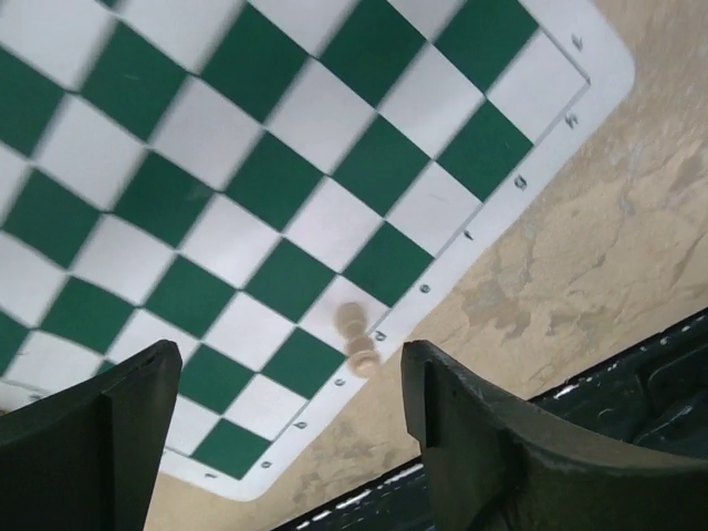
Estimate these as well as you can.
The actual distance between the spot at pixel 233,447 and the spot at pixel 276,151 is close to 18.0 centimeters.
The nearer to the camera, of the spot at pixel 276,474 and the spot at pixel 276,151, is the spot at pixel 276,151.
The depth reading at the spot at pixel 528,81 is 22.8 centimeters.
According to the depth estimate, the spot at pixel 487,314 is 27.9 centimeters from the camera.
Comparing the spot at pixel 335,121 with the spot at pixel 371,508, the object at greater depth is the spot at pixel 371,508.
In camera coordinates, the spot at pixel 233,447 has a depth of 28.4 centimeters.
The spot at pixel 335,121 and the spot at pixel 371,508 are 25.5 centimeters apart.
